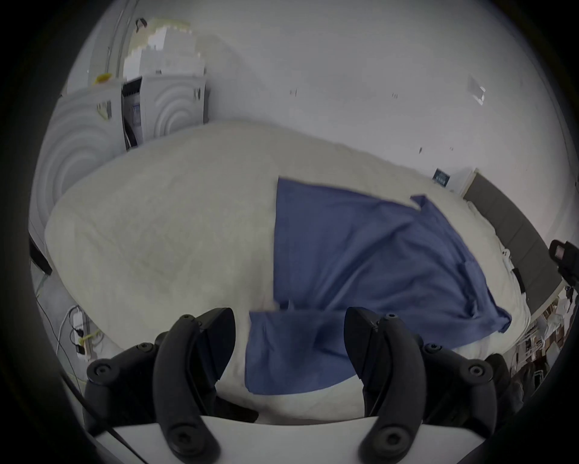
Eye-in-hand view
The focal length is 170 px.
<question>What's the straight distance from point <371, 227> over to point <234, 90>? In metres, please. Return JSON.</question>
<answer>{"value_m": 1.283}</answer>
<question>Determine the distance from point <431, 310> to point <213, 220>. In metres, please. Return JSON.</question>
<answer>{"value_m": 0.382}</answer>
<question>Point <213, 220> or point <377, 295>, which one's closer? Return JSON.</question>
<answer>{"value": "point <377, 295>"}</answer>
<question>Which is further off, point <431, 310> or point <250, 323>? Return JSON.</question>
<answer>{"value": "point <431, 310>"}</answer>
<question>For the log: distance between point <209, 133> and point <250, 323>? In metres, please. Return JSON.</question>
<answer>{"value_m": 0.727}</answer>
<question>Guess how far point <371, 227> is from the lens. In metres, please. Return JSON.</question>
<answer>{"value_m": 0.308}</answer>
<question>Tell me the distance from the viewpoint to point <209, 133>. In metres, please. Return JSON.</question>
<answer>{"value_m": 0.588}</answer>
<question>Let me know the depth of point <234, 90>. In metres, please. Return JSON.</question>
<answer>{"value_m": 0.896}</answer>
